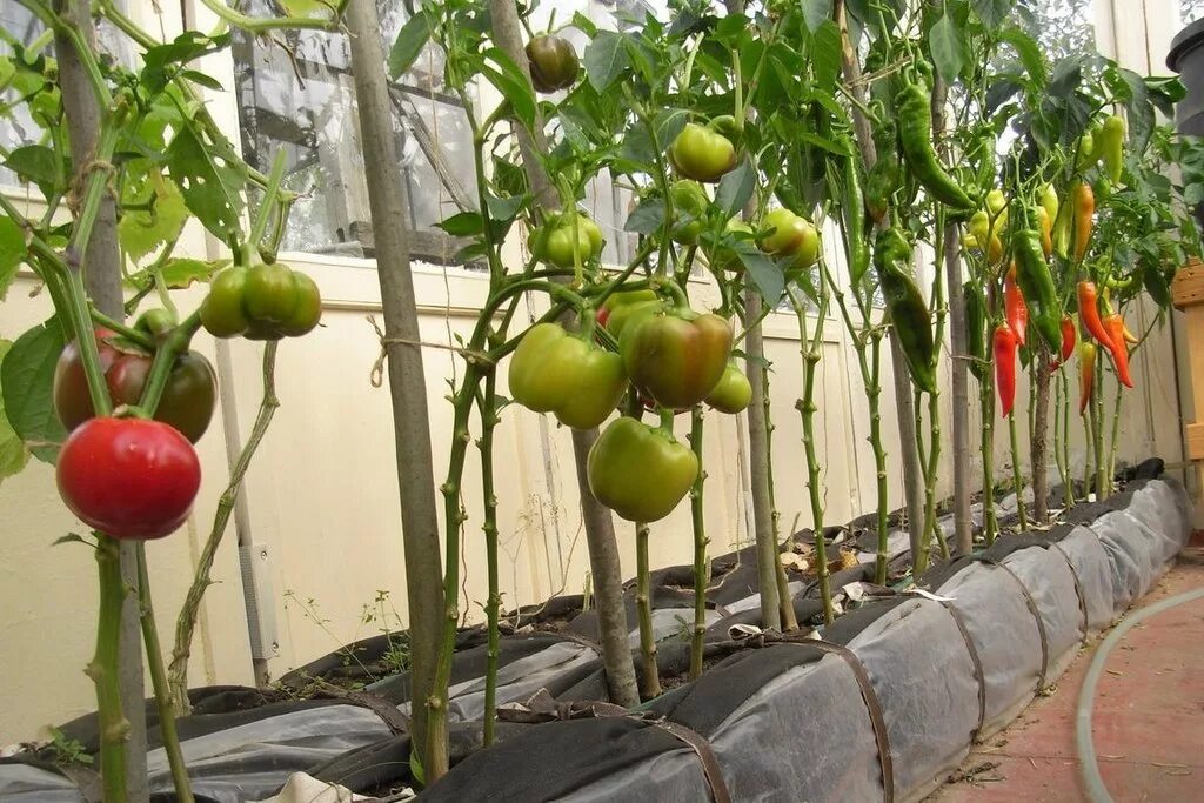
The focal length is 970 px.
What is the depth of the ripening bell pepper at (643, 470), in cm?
69.0
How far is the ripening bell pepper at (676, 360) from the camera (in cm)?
61.1
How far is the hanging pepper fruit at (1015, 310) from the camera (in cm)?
228.9
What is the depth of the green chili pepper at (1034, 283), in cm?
200.8
